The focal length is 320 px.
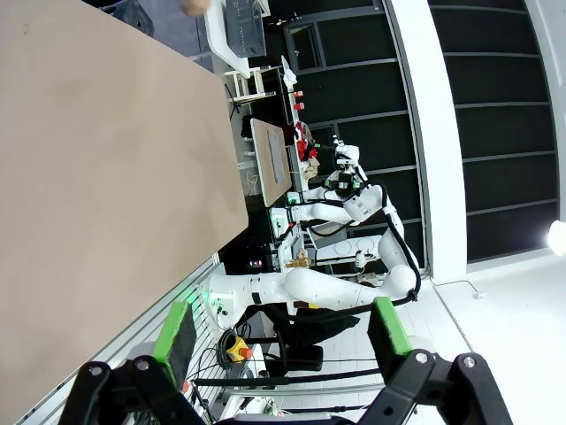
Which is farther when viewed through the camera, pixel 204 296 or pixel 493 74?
pixel 493 74

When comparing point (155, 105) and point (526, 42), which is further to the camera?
point (526, 42)

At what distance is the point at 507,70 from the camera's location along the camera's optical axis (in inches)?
153.44

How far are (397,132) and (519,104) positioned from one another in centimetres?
225.0

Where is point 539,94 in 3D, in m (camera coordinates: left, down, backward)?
(-4.341, -2.091, -3.854)

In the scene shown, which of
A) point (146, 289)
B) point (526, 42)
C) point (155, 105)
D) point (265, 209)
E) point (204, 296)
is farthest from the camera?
point (526, 42)

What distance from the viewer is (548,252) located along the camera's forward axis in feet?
14.251

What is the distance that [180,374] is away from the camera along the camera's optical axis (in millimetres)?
113

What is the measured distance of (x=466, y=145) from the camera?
4341 millimetres

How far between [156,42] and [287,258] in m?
1.822

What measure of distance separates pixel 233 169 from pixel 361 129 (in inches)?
158.64

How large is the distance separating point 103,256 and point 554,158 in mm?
6271

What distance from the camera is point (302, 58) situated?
4618mm

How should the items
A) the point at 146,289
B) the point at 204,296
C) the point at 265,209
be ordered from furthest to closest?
the point at 265,209
the point at 204,296
the point at 146,289

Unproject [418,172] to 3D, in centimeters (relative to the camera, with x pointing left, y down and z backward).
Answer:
(-214.9, -72.3, -469.4)

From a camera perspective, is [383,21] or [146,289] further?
[383,21]

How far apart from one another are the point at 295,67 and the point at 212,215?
443.9 cm

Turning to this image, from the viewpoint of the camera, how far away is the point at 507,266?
4519mm

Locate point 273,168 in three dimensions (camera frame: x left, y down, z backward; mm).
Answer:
(63, -384, -2467)

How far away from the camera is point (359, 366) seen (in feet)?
11.605

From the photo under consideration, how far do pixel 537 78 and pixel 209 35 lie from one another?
220.11 inches

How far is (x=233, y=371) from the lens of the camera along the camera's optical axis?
114.8 centimetres

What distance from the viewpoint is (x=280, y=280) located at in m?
1.088
